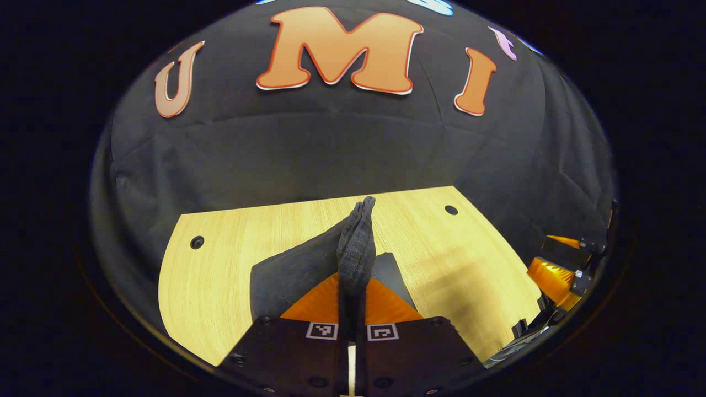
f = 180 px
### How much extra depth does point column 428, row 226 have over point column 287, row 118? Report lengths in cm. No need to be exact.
17

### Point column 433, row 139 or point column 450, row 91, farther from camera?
point column 433, row 139

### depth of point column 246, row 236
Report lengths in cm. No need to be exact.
44

